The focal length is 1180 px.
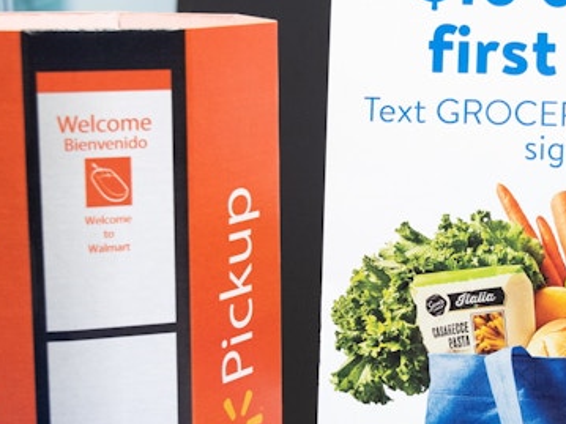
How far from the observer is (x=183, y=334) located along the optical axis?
2.34ft

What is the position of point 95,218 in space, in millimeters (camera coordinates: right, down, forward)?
(-108, 4, 689)

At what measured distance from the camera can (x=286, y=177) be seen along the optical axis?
1.09 m

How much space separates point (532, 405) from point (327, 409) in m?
0.14

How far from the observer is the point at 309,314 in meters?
1.11

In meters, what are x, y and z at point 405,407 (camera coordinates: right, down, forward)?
(0.08, 0.13, 0.80)

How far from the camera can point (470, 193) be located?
799mm

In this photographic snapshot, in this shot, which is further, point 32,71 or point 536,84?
point 536,84

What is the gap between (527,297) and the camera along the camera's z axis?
0.78 metres

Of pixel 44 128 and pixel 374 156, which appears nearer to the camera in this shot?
pixel 44 128

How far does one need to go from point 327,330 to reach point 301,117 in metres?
0.33

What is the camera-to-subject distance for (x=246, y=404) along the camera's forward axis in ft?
2.49

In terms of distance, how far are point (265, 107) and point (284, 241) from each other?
343 millimetres

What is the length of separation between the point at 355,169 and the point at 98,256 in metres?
0.21

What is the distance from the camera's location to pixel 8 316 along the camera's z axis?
2.27 feet

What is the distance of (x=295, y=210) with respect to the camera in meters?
1.09

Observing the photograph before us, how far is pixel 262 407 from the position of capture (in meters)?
0.77

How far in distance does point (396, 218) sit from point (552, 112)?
0.13m

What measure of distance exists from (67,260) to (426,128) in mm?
269

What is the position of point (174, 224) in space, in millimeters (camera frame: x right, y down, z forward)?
(-64, 8, 702)
